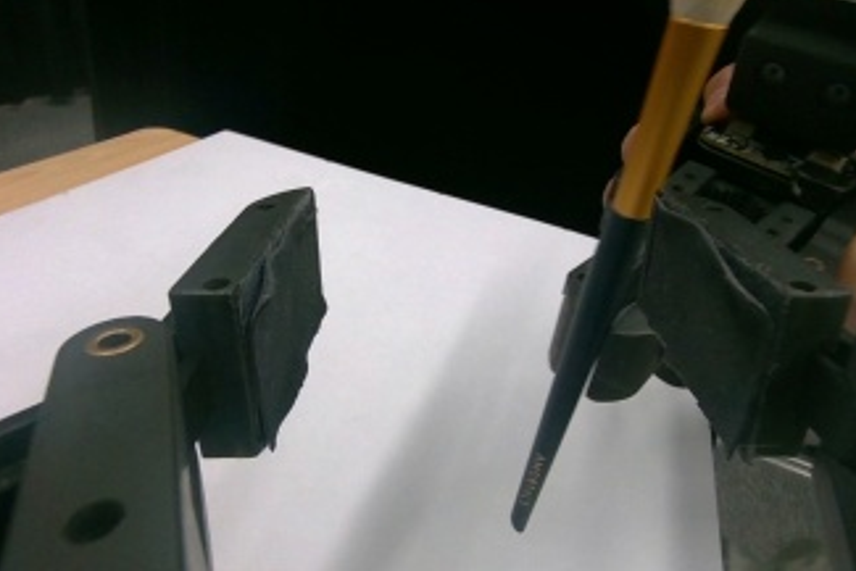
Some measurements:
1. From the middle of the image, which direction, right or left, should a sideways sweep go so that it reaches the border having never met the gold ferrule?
Left.
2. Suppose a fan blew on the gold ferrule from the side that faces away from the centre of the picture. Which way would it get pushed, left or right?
Left.
